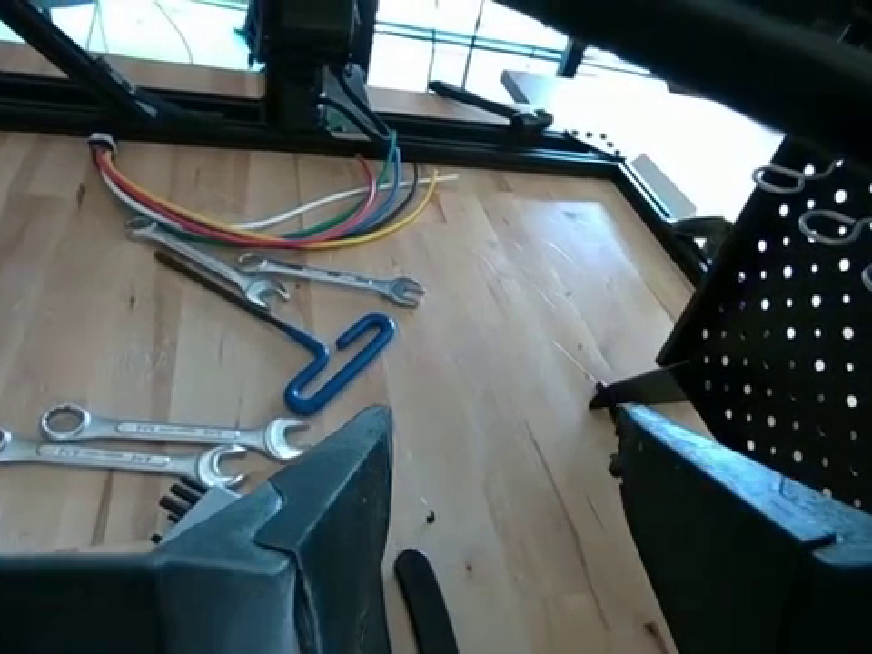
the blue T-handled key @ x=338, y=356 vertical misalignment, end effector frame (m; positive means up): -0.10
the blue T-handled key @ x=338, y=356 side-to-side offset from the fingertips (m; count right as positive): -0.09
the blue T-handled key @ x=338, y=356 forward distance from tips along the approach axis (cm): 27
